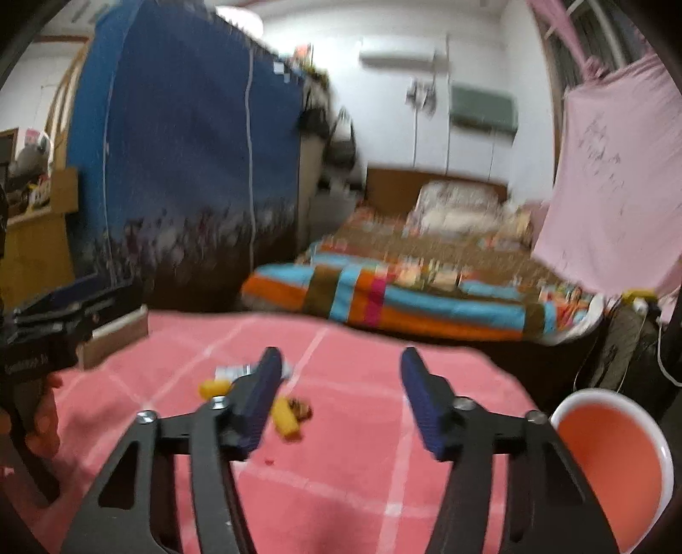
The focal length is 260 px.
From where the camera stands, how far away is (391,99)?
7.007 ft

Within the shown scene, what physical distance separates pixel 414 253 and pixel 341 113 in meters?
1.955

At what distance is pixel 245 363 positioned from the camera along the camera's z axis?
25.0 cm

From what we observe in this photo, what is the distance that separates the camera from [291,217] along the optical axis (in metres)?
1.814

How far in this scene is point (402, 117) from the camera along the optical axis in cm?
218.5

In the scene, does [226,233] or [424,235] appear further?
[424,235]

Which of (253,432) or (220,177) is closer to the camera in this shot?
(253,432)

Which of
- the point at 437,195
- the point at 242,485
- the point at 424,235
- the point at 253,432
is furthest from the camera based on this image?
the point at 437,195

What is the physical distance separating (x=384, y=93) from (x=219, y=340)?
280.1 centimetres

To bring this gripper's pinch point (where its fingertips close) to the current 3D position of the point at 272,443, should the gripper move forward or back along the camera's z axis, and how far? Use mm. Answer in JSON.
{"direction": "forward", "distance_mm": 28}

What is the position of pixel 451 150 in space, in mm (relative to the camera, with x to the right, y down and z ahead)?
(1112, -1328, 2172)

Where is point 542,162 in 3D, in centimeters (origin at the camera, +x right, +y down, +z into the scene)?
(160.6, -96.1, 142.1)

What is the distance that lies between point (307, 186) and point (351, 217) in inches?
19.22

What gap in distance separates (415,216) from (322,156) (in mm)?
1123

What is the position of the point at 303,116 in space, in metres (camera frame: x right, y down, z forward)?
(-0.266, -1.267, 1.678)

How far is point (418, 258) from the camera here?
114.2cm

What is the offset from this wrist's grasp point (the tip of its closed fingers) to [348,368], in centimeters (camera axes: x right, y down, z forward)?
(0.9, 4.4, 11.4)

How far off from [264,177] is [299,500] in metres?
1.500

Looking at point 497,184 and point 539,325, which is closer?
point 539,325

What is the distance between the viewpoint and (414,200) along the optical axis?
7.670ft

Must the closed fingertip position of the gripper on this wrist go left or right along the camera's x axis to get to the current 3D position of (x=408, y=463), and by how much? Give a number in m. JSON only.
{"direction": "right", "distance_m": 0.045}

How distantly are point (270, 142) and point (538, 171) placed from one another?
2.031m

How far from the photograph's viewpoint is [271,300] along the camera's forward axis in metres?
0.677

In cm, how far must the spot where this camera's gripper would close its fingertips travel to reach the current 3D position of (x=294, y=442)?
8.6

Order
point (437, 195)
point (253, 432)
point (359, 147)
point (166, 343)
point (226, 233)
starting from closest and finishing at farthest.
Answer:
point (253, 432) → point (166, 343) → point (226, 233) → point (437, 195) → point (359, 147)

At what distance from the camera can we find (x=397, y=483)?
0.416ft

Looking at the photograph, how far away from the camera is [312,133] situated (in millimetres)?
1847
